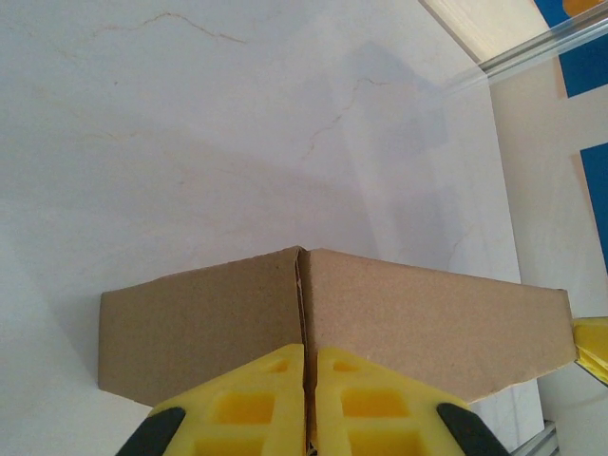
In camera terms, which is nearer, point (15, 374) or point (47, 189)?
point (15, 374)

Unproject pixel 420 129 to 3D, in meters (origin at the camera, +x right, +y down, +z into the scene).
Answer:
(0.162, -0.137, 0.522)

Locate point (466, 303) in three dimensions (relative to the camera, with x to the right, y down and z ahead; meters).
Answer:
(0.070, 0.033, 0.159)

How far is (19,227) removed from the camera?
185 mm

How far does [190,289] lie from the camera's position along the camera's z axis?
0.451 ft

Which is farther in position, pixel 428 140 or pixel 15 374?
pixel 428 140

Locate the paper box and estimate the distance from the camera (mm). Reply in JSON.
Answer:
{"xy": [409, 322], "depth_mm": 126}

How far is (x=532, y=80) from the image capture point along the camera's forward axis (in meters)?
0.779

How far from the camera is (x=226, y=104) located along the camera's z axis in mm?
291

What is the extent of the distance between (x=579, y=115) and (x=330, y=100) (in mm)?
604

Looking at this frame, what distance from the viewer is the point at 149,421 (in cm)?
6.0

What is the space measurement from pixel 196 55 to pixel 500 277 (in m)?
0.582

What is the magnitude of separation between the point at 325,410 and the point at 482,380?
12.2cm

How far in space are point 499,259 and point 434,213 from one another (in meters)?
0.226

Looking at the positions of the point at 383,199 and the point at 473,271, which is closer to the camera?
the point at 383,199

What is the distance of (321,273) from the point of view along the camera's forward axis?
100 millimetres

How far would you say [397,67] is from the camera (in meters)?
0.511

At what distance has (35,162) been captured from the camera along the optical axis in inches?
7.68
